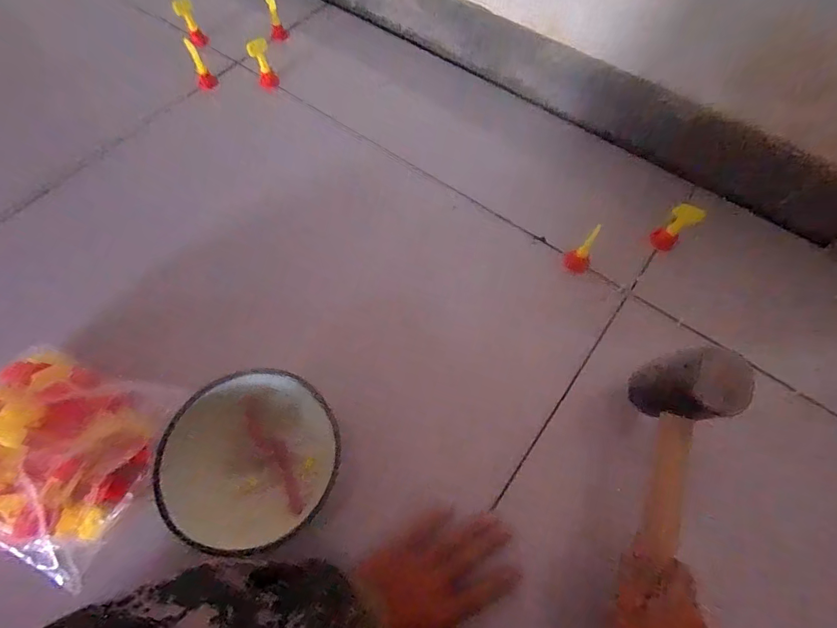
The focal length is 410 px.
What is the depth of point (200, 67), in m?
0.719
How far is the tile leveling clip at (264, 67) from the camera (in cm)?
72.8
